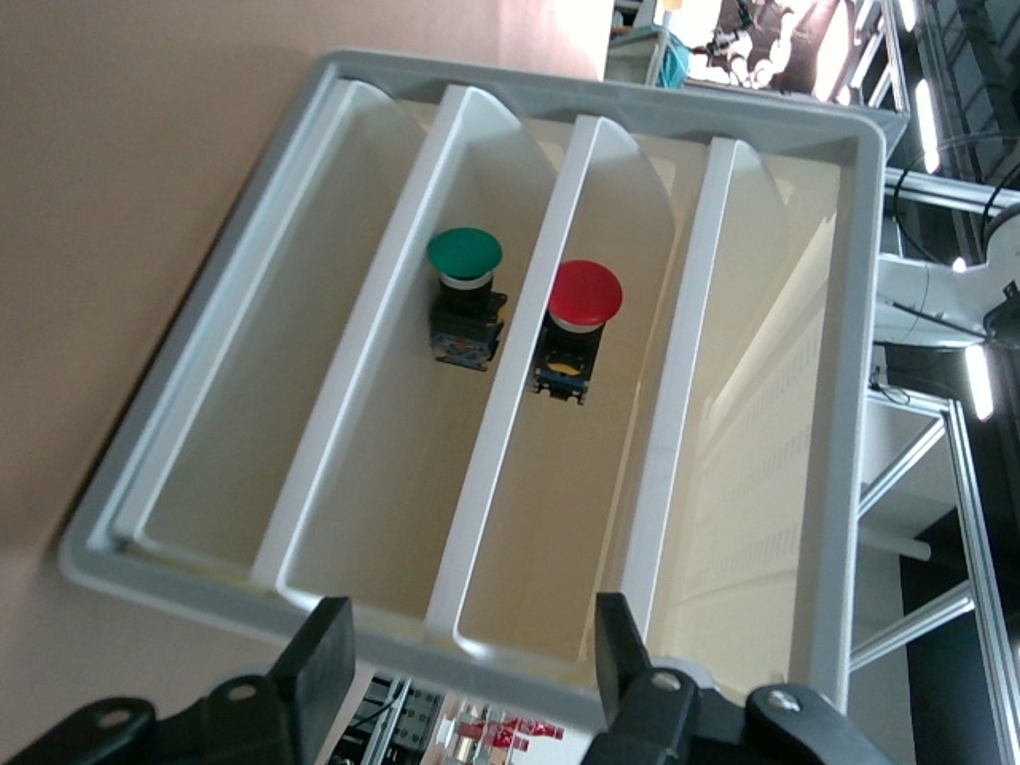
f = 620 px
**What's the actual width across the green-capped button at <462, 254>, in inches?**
1.5

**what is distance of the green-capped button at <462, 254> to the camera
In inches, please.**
12.6

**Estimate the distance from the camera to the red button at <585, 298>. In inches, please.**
11.6

